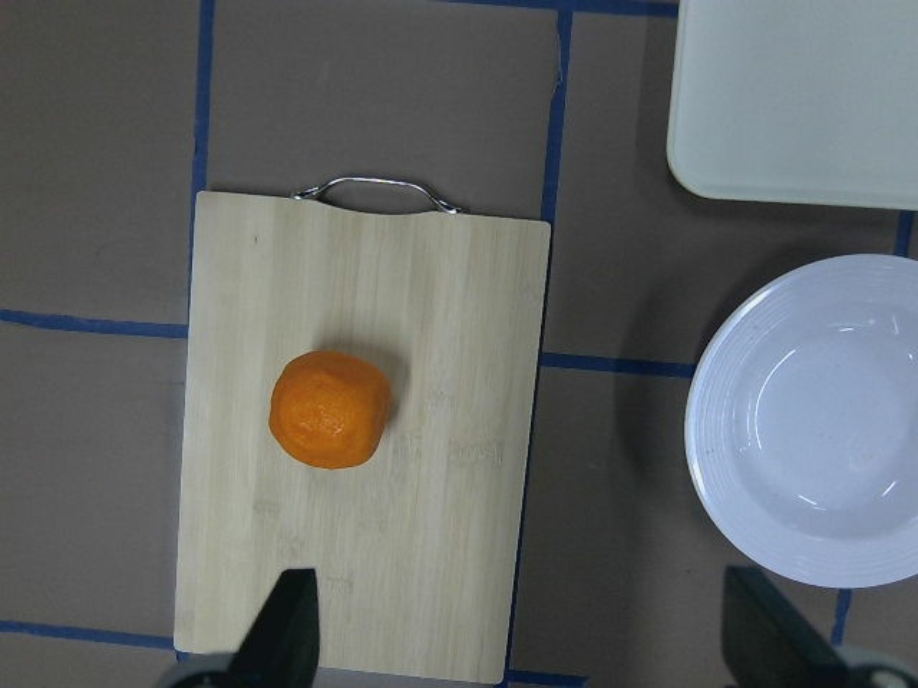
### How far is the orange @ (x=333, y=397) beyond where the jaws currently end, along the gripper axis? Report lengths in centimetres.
Around 23.9cm to go.

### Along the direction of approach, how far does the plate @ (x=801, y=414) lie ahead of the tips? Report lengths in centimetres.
The plate @ (x=801, y=414): 29.6cm.

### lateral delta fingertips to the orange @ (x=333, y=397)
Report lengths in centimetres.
9.0cm to the left, roughly.

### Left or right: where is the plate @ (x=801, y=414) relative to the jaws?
Right!

